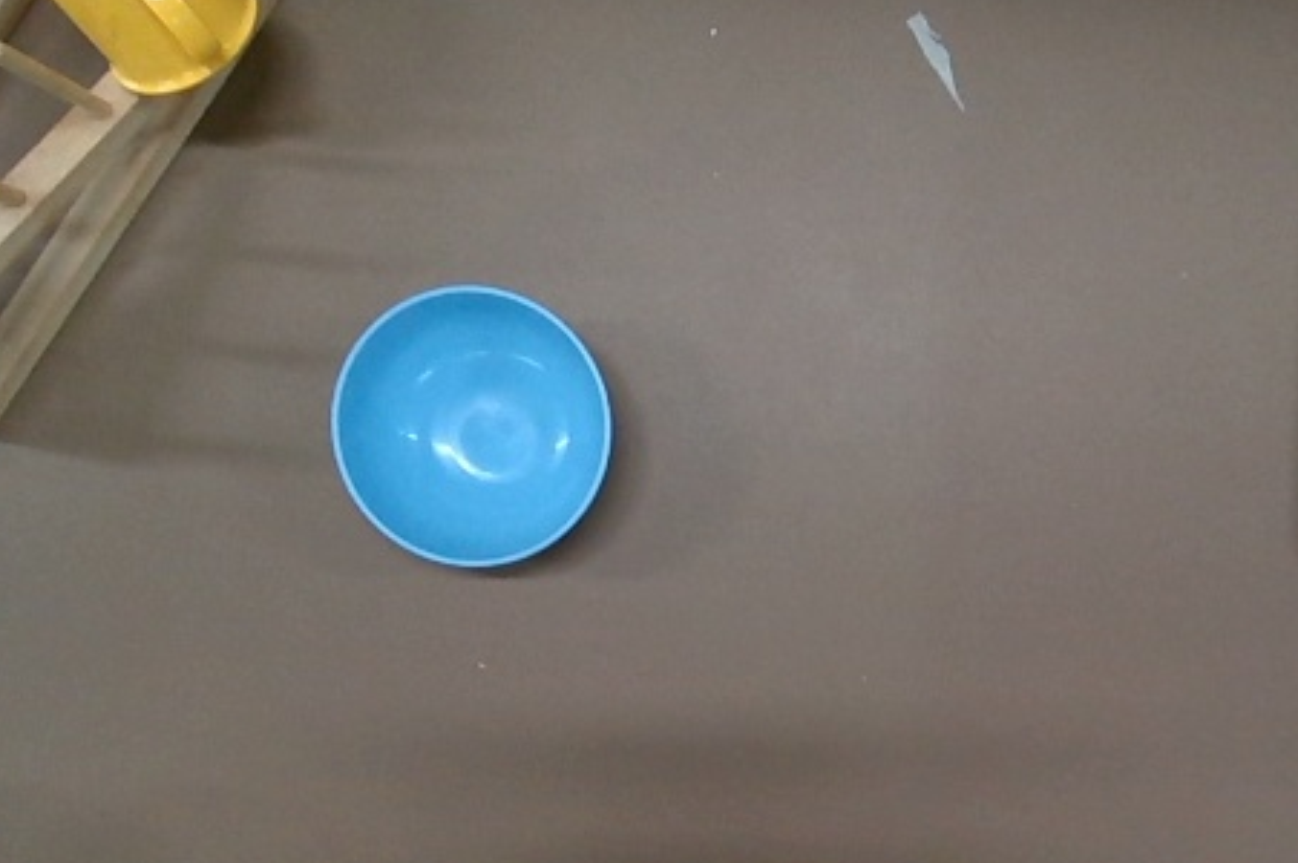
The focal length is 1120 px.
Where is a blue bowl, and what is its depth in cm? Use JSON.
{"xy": [467, 409], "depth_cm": 56.9}
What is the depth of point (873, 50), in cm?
57.1
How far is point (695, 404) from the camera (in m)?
0.587
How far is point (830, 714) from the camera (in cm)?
60.4
